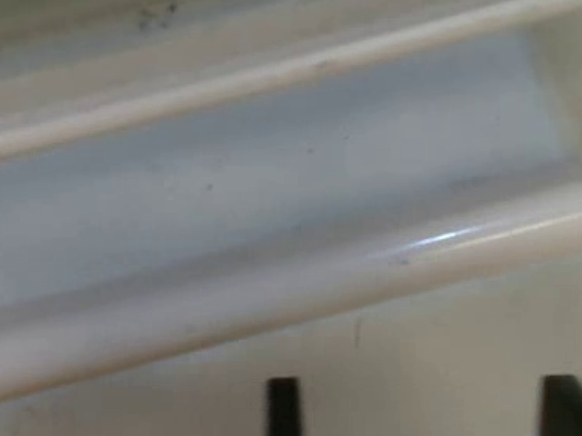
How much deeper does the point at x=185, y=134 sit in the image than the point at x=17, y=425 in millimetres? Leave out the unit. 59
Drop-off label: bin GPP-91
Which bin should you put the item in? Bin GPP-91
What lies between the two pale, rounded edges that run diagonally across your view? A pale blue-grey surface
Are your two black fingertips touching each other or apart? They are apart, with a wide gap between them.
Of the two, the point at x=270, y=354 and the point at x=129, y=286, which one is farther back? point at x=270, y=354
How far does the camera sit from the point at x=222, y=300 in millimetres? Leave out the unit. 186
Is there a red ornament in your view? No, there isn't one
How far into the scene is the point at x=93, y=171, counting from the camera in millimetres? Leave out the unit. 361
